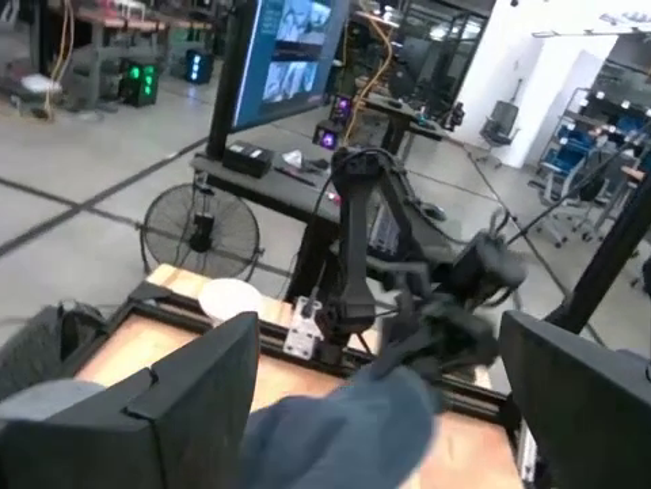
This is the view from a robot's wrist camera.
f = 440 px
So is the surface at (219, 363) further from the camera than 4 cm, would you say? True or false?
true
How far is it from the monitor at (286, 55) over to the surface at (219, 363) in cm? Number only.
127
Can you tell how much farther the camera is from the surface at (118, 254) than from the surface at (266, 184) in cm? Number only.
129
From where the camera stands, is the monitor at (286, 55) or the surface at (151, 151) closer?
monitor at (286, 55)
